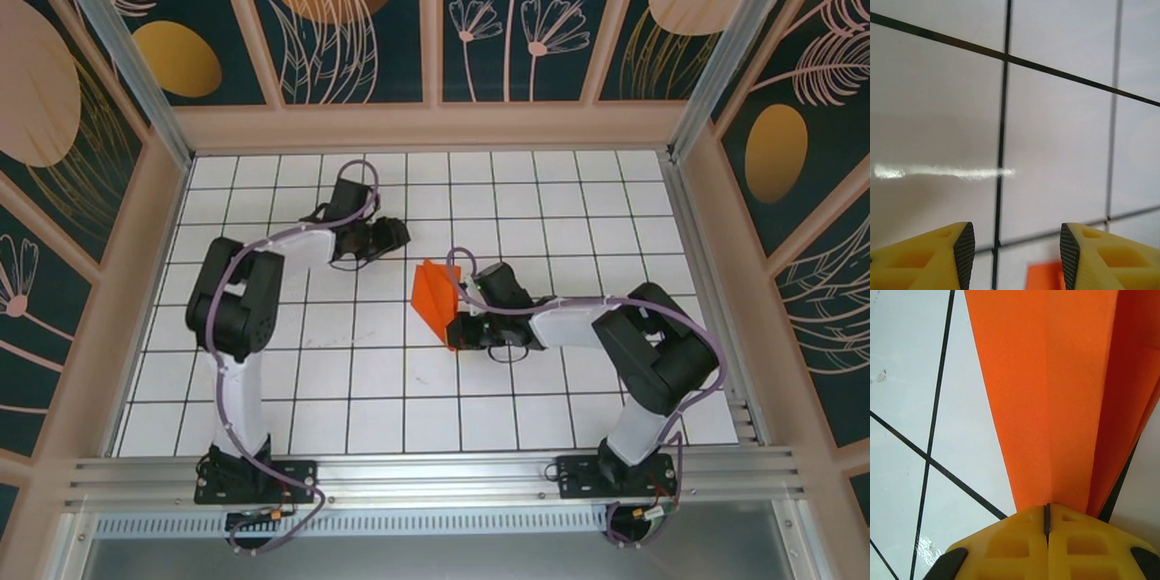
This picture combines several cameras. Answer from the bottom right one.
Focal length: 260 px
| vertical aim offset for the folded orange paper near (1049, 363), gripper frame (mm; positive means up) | 52 |
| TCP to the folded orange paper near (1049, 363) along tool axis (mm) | 18 |
